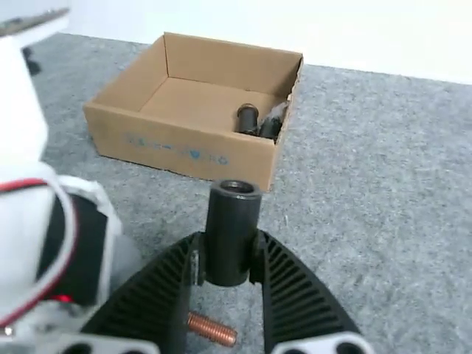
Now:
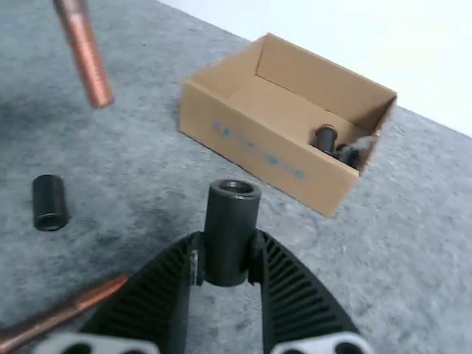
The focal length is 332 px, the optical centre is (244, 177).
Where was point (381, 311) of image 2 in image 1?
[333, 264]
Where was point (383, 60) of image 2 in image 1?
[287, 26]
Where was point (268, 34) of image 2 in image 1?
[165, 33]
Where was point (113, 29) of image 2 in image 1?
hidden
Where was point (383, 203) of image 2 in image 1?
[317, 161]
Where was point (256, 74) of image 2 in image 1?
[168, 76]
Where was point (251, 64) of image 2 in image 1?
[158, 68]
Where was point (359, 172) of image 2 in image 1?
[275, 141]
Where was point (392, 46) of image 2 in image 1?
[290, 10]
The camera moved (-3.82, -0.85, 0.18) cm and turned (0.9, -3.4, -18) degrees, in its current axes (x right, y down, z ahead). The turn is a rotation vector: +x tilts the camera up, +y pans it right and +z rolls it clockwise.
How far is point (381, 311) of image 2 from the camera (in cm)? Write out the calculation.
In image 1: (333, 264)
Lens distortion: small
Without the rotation = (333, 264) rotated by (-0.9, 3.4, 18) degrees = (322, 298)
Disparity in x = 322 - 381 = -59 px
Pixels from centre = 322 - 244 = 78 px
Depth = (focal length * move right - pixels from centre * move ahead) / disparity = (332 * (-3.82) - 78 * 0.18) / (-59) = (-1268.24 - 14.04) / (-59) = -1282.28 / (-59) = 21.7 cm
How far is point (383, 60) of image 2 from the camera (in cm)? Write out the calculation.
In image 1: (287, 26)
Lens distortion: small
Without the rotation = (287, 26) rotated by (-0.9, 3.4, 18) degrees = (351, 54)
Disparity in x = 351 - 383 = -32 px
Pixels from centre = 351 - 244 = 107 px
Depth = (focal length * move right - pixels from centre * move ahead) / disparity = (332 * (-3.82) - 107 * 0.18) / (-32) = (-1268.24 - 19.26) / (-32) = -1287.5 / (-32) = 40.2 cm
